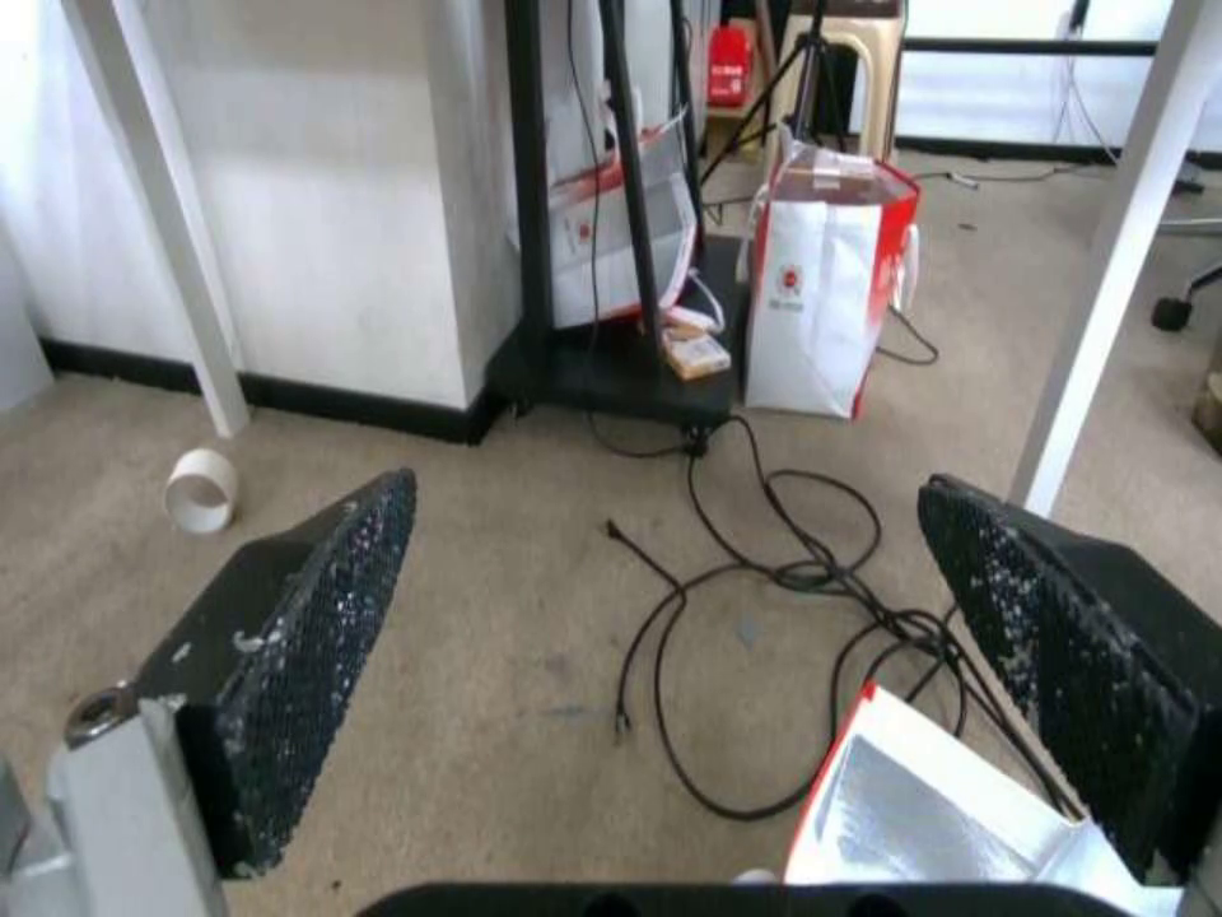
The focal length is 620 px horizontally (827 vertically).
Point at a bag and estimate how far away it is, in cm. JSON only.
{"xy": [834, 214], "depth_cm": 96.0}
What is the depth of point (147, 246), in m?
1.027
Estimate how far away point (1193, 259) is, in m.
1.628
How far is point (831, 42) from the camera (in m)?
1.554
